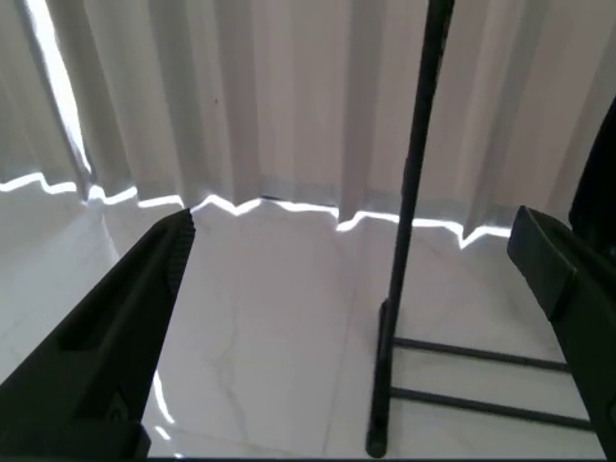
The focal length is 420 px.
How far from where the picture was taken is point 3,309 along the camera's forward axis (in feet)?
3.46

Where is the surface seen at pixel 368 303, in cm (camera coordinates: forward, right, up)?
(110.9, 16.5, -19.5)

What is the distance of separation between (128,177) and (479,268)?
48.07 inches

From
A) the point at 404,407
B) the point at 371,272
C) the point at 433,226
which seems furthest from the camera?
the point at 433,226

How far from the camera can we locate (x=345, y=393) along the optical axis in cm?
87.3

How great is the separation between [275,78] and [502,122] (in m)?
0.69

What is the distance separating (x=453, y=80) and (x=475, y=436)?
36.57 inches

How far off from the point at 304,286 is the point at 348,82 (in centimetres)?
59.9

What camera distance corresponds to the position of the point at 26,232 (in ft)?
4.35

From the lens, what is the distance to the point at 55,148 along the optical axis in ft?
4.76

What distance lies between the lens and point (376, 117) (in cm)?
130.1

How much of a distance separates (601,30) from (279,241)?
104.8 centimetres

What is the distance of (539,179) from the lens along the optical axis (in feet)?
4.25

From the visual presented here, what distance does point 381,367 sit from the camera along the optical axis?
2.901ft

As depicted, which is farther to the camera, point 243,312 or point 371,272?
point 371,272

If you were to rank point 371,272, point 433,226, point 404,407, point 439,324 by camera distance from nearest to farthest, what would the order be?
point 404,407 < point 439,324 < point 371,272 < point 433,226

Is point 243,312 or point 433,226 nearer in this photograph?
point 243,312

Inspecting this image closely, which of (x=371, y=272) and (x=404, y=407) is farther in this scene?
(x=371, y=272)

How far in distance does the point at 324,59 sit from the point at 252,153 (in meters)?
0.40

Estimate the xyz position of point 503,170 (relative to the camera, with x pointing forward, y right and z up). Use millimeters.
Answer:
(1306, 626, 194)

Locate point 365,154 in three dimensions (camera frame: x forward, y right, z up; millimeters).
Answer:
(1359, 189, 249)

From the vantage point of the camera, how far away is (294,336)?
100.4 cm

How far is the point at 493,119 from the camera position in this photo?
1182 millimetres
